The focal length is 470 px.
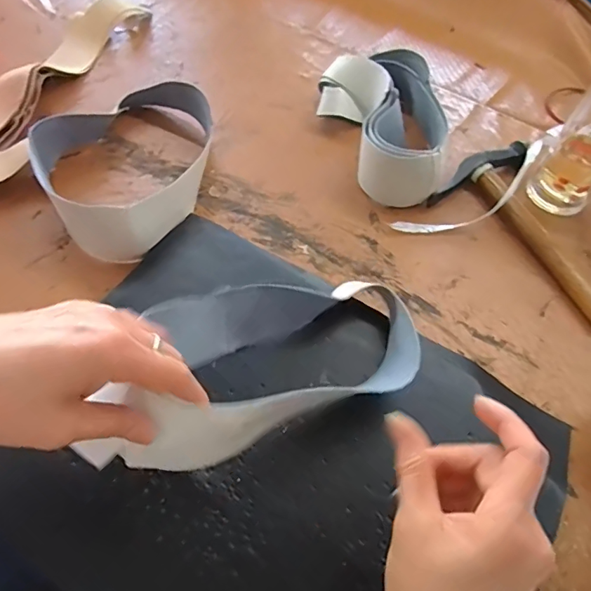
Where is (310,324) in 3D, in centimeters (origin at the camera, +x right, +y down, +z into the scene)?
(1.4, 2.7, 44.0)

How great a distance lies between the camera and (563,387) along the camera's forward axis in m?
0.442

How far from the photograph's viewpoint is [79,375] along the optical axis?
0.746 feet

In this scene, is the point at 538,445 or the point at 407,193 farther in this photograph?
the point at 407,193

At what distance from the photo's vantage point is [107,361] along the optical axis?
0.762 feet

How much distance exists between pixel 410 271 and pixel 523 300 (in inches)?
4.64

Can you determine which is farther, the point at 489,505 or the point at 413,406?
the point at 413,406

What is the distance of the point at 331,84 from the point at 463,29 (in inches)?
13.19

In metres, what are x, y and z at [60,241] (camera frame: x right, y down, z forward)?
(-0.242, -0.056, 0.490)

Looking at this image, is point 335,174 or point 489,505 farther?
point 335,174

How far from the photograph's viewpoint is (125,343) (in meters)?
0.237

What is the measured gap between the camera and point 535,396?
43.6 cm

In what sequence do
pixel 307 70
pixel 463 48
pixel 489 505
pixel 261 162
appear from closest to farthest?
pixel 489 505 < pixel 261 162 < pixel 307 70 < pixel 463 48

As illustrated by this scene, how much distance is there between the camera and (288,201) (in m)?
0.536

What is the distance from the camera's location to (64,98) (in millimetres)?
593

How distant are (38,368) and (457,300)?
389 mm

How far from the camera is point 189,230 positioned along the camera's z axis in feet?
1.572

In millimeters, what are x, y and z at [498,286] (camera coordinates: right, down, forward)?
(212, -10, 495)

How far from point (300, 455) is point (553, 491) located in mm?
204

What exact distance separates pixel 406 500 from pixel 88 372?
179 mm

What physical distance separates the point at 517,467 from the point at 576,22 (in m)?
0.758

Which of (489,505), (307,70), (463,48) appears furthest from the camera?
(463,48)

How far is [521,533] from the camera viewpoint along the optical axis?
0.225 metres
